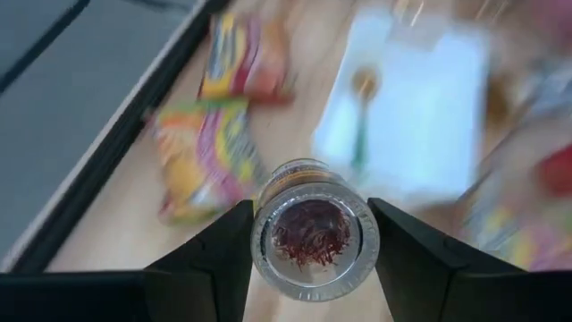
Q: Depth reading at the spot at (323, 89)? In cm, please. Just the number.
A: 37.5
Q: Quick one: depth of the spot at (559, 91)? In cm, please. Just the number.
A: 30.9
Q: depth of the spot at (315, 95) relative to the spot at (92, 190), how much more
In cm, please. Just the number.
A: 6.1
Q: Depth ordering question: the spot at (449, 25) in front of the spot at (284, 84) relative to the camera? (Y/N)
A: N
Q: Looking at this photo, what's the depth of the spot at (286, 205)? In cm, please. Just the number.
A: 9.1
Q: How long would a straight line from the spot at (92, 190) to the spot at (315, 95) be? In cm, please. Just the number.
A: 28.0
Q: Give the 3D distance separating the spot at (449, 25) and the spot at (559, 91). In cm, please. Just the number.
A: 17.7
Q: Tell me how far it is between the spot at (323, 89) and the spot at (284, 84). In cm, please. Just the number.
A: 6.0
